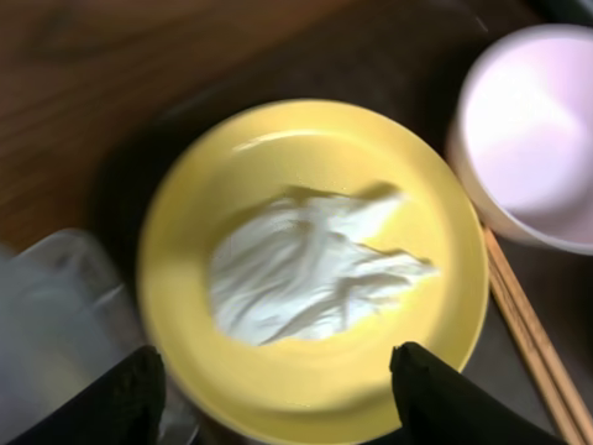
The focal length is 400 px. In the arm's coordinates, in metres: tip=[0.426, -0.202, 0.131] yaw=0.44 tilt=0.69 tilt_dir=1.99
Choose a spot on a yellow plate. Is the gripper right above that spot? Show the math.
Yellow plate: at (297, 391)
Going straight down, the gripper lands at: (266, 339)
Gap right in the image ≈ 0.017 m
Gap up in the image ≈ -0.027 m
Image right, in the arm's axes = (cos(yaw), sin(yaw)) = (cos(0.44), sin(0.44)) = (0.905, 0.426)
Image up, in the arm's axes = (-sin(yaw), cos(yaw)) = (-0.426, 0.905)
Move = gap right × image right + gap up × image up = 0.017 × (0.905, 0.426) + (-0.027) × (-0.426, 0.905) = (0.027, -0.017) m
Target = tip + move = (0.426, -0.202) + (0.027, -0.017) = (0.453, -0.219) m
Length of the move = √(0.027² + (-0.017)²) = 0.032 m
Lined up (within 0.02 m)? 0.032 ≥ 0.02, so no
